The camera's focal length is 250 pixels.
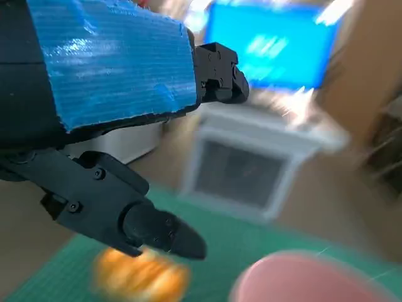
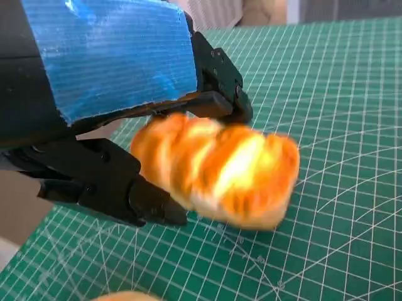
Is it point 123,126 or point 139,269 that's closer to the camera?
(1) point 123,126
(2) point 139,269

2

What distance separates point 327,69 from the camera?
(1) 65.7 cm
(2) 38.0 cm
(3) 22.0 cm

3

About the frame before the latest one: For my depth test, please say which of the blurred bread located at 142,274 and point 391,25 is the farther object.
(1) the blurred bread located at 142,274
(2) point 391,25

2

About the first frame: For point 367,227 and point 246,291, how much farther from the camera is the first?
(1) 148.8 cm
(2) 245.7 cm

1

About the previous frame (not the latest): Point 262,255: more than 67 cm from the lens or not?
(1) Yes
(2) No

2

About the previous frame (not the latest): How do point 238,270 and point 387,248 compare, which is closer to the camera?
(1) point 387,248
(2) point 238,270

2

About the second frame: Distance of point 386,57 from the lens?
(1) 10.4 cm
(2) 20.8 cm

2

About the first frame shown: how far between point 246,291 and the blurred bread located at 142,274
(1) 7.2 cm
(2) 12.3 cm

2

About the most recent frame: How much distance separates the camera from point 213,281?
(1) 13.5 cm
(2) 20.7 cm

1

